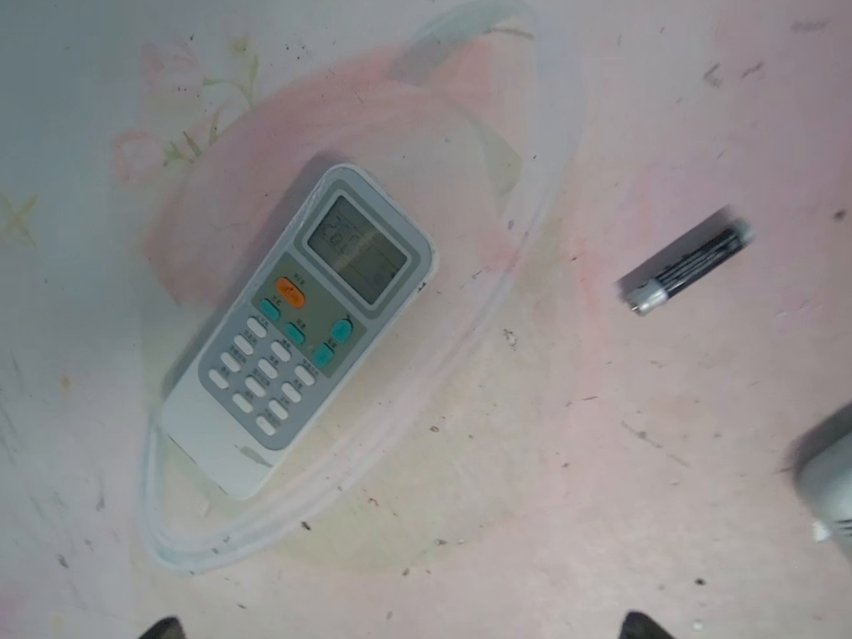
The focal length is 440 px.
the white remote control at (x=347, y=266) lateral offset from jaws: Left by 18 millimetres
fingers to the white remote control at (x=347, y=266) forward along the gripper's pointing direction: 111 millimetres
